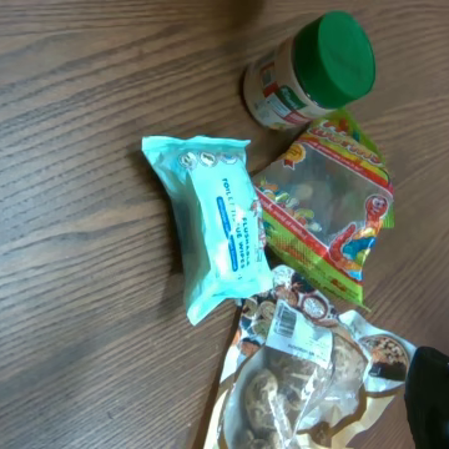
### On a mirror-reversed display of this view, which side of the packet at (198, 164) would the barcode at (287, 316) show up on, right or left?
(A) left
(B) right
A

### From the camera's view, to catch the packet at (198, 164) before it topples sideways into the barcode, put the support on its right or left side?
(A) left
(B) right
B

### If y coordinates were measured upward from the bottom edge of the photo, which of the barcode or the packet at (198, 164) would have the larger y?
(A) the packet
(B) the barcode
A

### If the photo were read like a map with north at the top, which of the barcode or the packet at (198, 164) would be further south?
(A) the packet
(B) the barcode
B

